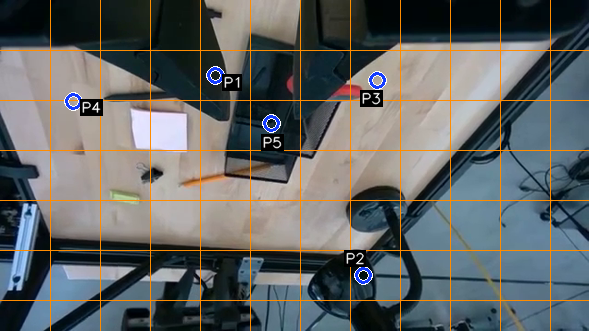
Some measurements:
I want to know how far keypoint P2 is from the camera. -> Maybe 0.510 m.
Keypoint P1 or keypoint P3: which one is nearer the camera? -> Keypoint P1 is the nearer one.
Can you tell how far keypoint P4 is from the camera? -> It's about 0.398 m away.
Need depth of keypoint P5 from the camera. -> Depth: 0.417 m.
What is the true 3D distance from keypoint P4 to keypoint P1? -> About 0.414 m.
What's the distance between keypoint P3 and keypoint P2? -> Approximately 0.323 m.
